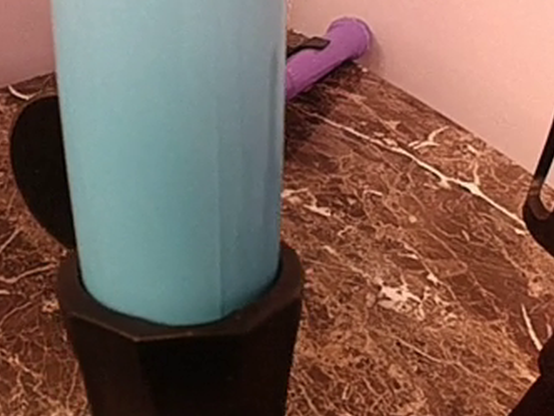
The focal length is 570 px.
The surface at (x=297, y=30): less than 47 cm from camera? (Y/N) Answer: N
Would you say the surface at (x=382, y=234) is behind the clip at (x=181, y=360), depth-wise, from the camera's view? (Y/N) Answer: Y
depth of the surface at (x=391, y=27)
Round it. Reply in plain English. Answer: Its depth is about 62 cm.
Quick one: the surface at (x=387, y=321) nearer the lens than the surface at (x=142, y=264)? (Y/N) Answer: N
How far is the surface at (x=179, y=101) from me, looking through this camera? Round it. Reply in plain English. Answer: Approximately 7 cm.
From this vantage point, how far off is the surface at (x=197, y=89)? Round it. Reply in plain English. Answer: That's 7 cm.
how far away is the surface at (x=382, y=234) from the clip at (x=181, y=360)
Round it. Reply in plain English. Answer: 34 cm
